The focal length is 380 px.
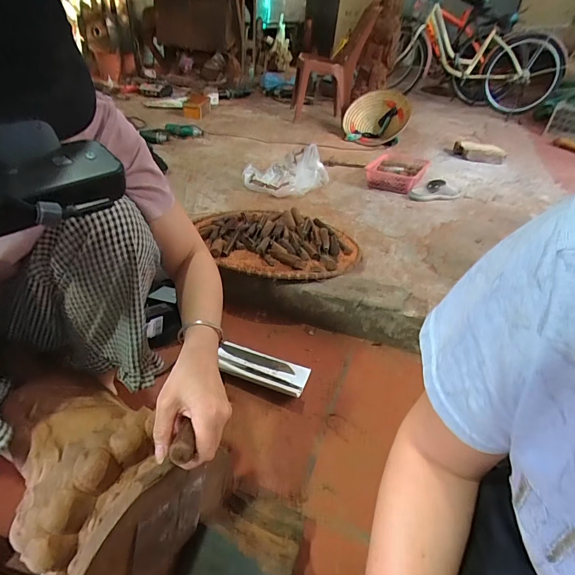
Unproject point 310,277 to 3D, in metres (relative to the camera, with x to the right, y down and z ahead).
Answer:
(0.056, -0.023, 0.920)

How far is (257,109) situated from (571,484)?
287.3 centimetres

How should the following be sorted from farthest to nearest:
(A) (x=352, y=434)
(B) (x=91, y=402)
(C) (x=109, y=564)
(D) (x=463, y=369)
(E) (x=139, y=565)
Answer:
(A) (x=352, y=434) > (B) (x=91, y=402) > (E) (x=139, y=565) > (C) (x=109, y=564) > (D) (x=463, y=369)

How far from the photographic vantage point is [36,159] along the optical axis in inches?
9.95

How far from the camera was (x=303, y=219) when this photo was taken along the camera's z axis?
54.50 inches

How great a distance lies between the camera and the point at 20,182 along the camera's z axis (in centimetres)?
23.8

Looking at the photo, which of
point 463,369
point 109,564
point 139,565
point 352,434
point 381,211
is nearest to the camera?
point 463,369

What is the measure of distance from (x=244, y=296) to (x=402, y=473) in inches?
25.55

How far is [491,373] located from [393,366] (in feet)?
2.186

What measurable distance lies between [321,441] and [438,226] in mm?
1052

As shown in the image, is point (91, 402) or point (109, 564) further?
point (91, 402)

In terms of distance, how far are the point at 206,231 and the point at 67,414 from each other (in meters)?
0.714

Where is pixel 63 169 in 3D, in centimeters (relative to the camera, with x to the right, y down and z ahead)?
(-15.1, -8.0, 25.7)

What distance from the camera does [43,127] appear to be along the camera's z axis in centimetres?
26.0

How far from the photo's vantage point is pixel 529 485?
213 millimetres

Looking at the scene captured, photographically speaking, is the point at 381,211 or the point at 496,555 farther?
the point at 381,211

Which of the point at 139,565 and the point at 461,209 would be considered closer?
the point at 139,565

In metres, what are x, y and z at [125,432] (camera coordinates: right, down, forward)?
(-0.191, 0.172, 0.451)

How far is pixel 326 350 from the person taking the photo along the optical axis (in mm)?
889

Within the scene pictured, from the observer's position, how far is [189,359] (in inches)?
17.43

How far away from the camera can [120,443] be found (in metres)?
0.439

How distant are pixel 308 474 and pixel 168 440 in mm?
335

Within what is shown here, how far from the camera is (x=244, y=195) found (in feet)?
4.995
